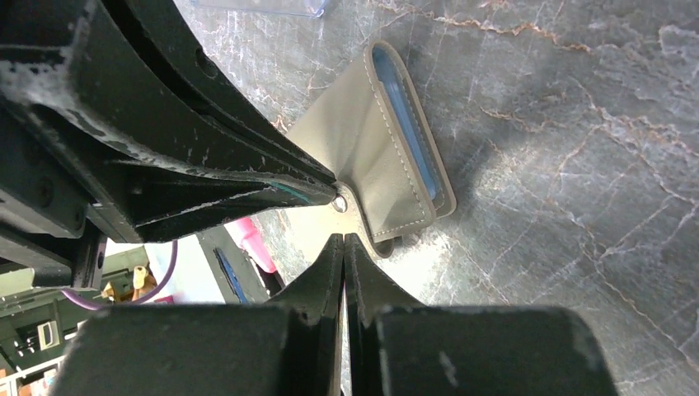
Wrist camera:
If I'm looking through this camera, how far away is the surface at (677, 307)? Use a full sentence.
The surface at (677, 307) has a depth from the camera of 93 mm.
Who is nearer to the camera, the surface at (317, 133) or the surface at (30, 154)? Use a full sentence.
Depth-wise, of the surface at (317, 133) and the surface at (30, 154), the nearer is the surface at (30, 154).
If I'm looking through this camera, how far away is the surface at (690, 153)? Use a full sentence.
From where the picture was taken, the surface at (690, 153) is about 85 mm away.
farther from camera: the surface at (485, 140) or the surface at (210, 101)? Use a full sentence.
Between the surface at (485, 140) and the surface at (210, 101), the more distant from the lens is the surface at (485, 140).
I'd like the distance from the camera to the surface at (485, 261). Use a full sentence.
From where the picture was taken, the surface at (485, 261) is about 135 mm away.
